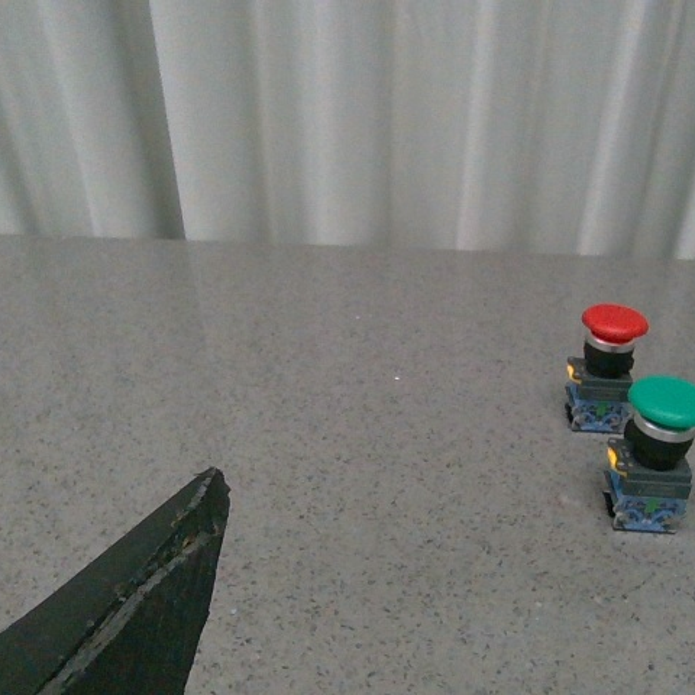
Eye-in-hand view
<question>If the arm reached for the image centre instead of the green-capped button seen at 671,401, which way would it need to shift to reach the green-capped button seen at 671,401, right or left?
1. right 2. left</question>
<answer>1</answer>
<question>Would someone who claims the green-capped button seen at 671,401 lies right of the image centre be mistaken?
1. yes 2. no</question>
<answer>2</answer>
